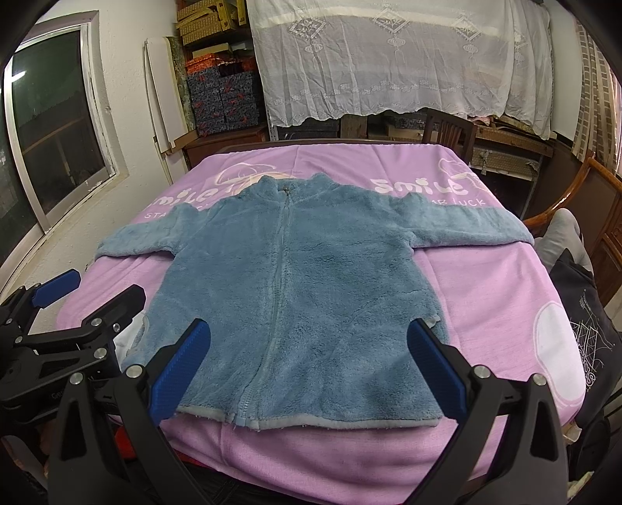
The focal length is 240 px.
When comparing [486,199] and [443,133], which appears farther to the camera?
[443,133]

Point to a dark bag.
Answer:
[583,311]

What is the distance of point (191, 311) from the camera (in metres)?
0.26

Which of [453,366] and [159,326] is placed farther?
[159,326]

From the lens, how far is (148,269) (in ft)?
1.13

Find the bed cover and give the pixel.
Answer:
(486, 303)

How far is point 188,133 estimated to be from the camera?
1427 millimetres

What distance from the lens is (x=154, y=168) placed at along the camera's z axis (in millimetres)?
1252

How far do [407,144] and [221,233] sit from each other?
69.6 cm

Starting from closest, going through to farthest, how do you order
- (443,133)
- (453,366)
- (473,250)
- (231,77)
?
(453,366) < (473,250) < (443,133) < (231,77)

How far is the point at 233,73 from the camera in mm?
1261

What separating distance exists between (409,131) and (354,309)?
1.36 m

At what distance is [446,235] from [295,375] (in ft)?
0.93

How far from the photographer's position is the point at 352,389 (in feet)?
0.55

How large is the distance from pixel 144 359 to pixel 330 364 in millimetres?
201

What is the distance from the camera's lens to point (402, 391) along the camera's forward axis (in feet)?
0.52

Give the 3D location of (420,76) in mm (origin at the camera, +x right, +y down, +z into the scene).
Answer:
(622, -975, 931)

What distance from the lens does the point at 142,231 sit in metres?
0.43

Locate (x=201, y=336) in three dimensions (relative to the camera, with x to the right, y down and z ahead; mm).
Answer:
(-49, 38, 98)
